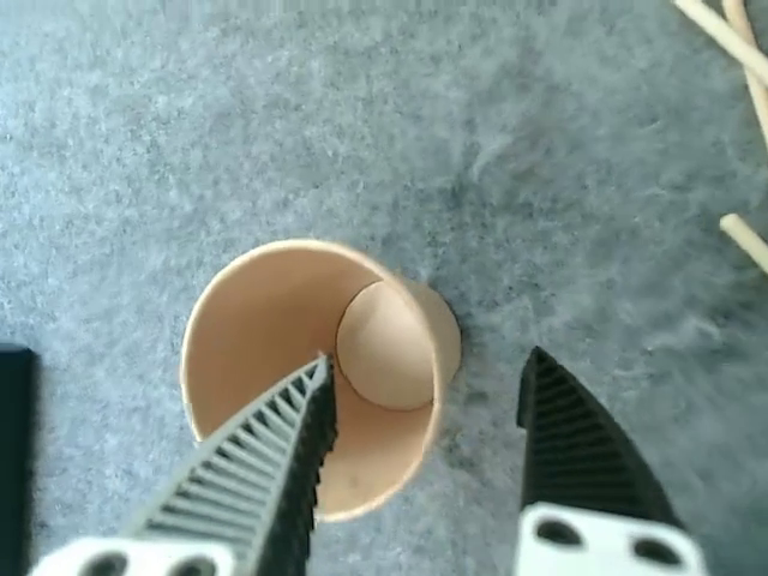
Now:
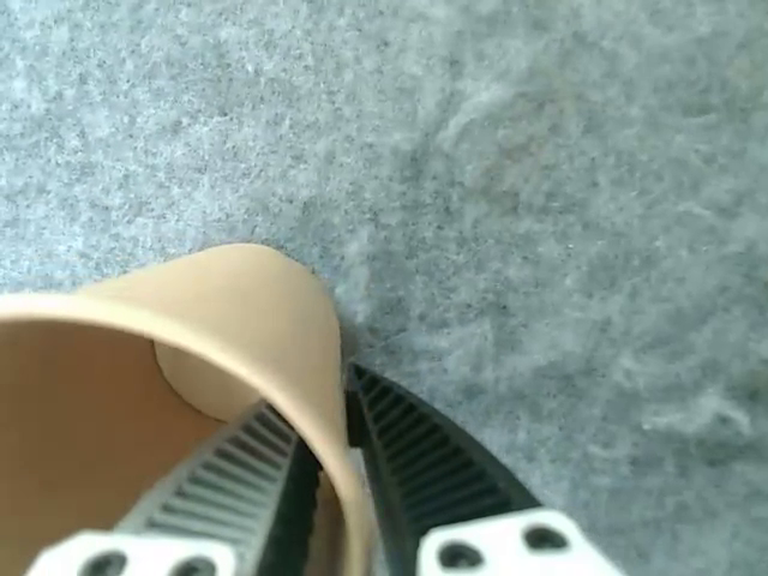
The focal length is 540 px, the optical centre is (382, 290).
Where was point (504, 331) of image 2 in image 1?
[539, 302]
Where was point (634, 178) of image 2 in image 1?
[612, 177]
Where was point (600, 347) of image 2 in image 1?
[609, 300]
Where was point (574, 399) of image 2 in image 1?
[598, 340]
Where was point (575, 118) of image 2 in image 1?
[562, 144]
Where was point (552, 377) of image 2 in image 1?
[577, 327]
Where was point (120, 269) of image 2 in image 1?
hidden
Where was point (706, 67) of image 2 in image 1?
[649, 91]
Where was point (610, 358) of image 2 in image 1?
[618, 306]
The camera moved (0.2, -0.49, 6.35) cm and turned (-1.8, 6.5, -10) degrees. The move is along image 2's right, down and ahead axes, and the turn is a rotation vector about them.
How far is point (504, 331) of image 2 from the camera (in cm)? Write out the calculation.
Same point in image 1: (539, 302)
Lens distortion: small
With the camera's turn undone = (539, 302) rotated by (1.8, -6.5, 10) degrees = (472, 306)
Parallax in x = 472 − 504 = -32 px
Pixels from centre = 472 − 382 = 90 px
Depth = (focal length × move right − pixels from centre × move ahead) ÷ parallax = (540 × 0.2 − 90 × 6.35) ÷ (-32) = (108 − 571.5) ÷ (-32) = -463.5 ÷ (-32) = 14.5 cm
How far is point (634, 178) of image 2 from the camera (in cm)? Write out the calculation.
Same point in image 1: (612, 177)
Lens distortion: small
With the camera's turn undone = (612, 177) rotated by (1.8, -6.5, 10) degrees = (561, 199)
Parallax in x = 561 − 634 = -73 px
Pixels from centre = 561 − 382 = 179 px
Depth = (focal length × move right − pixels from centre × move ahead) ÷ parallax = (540 × 0.2 − 179 × 6.35) ÷ (-73) = (108 − 1136.65) ÷ (-73) = -1028.65 ÷ (-73) = 14.1 cm
